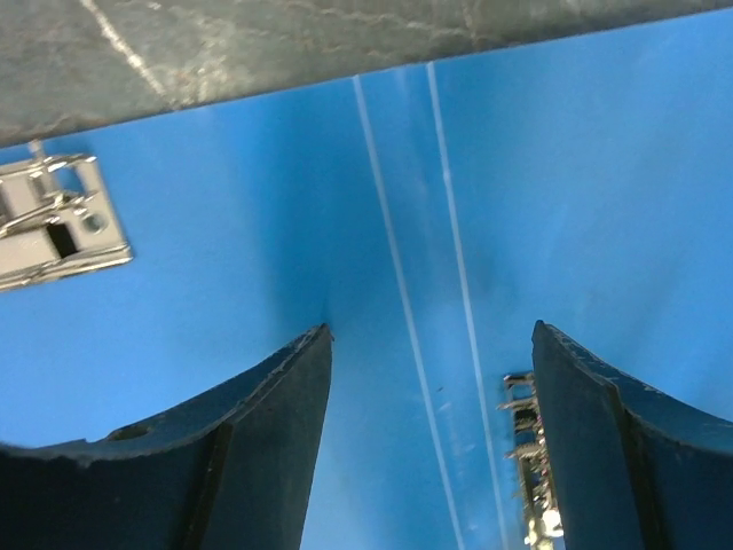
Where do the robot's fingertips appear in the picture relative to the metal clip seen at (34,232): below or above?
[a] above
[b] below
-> b
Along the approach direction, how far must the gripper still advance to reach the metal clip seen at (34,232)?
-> 14 mm
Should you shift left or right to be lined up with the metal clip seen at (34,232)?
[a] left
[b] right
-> a
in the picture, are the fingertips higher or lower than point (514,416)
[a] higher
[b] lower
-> a
